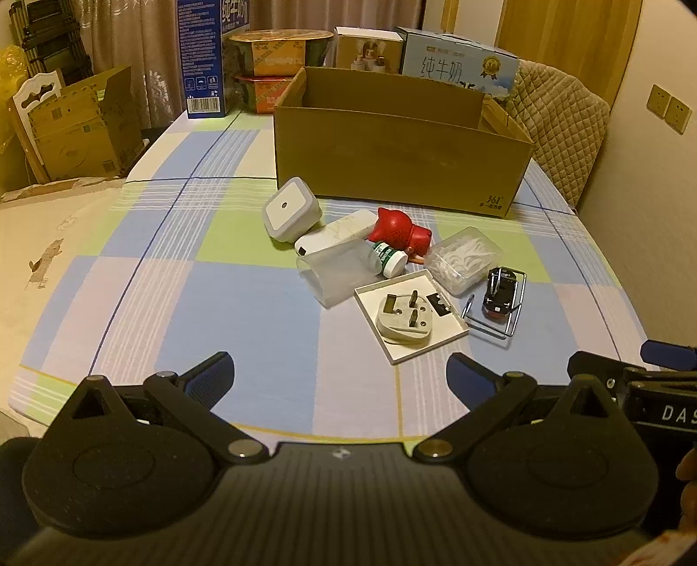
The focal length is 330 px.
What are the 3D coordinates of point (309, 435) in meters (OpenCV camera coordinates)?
(-0.025, 0.123, 0.230)

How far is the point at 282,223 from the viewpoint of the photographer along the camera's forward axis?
345 mm

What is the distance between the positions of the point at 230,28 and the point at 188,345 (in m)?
0.614

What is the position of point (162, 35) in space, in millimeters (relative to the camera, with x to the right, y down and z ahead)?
(-898, -1215, 1106)

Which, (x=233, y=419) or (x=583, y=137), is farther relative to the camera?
(x=583, y=137)

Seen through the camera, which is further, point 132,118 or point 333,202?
point 132,118

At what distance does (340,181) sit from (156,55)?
1.599 m

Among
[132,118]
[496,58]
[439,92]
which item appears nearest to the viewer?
[439,92]

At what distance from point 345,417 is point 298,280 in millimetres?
149

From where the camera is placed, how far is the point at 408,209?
42.9cm

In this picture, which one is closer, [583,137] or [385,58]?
[385,58]

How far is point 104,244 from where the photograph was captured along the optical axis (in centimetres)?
34.4

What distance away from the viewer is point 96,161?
918 mm

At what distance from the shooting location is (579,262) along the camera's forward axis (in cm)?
39.0

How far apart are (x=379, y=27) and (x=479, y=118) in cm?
113.4

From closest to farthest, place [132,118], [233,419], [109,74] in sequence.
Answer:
[233,419], [109,74], [132,118]

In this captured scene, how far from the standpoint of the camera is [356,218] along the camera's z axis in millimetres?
385

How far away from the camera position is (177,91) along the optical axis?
1.368 meters

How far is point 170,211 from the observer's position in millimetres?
394

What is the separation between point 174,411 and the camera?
0.230 ft

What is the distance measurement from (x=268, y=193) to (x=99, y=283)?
0.252m

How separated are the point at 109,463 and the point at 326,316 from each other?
0.265 meters

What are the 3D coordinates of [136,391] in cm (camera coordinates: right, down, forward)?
(-6.2, 3.5, 8.0)
